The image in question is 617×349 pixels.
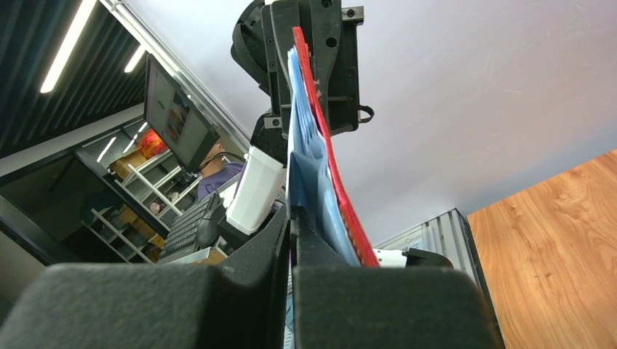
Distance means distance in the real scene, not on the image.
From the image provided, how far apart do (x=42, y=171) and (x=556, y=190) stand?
4813mm

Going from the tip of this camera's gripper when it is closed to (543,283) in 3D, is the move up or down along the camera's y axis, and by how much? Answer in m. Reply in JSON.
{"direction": "down", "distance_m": 0.143}

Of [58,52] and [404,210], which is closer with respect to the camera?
[404,210]

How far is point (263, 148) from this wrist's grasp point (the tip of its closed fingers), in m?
0.275

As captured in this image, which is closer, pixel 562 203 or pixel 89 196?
pixel 562 203

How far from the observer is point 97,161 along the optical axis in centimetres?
404.7

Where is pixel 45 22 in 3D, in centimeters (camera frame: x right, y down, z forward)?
(-215.7, -124.9, 257.3)

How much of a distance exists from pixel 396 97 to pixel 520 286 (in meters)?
0.399

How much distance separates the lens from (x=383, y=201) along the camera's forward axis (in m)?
0.772

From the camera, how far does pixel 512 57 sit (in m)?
0.560

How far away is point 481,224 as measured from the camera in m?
0.637

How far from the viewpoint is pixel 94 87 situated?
3.707 metres

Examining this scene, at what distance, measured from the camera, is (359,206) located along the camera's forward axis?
31.32 inches

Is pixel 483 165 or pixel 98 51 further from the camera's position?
pixel 98 51

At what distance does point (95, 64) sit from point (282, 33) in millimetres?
4115

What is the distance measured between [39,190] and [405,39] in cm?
489.4

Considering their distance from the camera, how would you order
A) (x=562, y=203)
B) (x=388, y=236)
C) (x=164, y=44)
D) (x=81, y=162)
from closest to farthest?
(x=562, y=203) < (x=164, y=44) < (x=388, y=236) < (x=81, y=162)

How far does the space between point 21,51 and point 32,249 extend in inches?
78.87

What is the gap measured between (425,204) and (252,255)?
728 millimetres

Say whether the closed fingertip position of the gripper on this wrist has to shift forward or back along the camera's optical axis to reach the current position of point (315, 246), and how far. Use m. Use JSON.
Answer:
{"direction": "back", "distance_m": 0.055}

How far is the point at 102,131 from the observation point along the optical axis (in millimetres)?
4186

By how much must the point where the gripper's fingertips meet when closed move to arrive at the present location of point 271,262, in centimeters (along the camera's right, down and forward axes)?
(-0.3, 0.4, -6.8)

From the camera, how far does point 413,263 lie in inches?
18.09

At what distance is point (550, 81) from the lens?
1.840ft

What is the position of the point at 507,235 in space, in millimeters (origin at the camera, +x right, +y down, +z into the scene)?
(370, 116, 569)

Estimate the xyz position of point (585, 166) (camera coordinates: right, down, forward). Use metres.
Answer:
(0.511, -0.011, 0.566)

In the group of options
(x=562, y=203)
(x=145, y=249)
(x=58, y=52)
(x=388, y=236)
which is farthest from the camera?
(x=145, y=249)
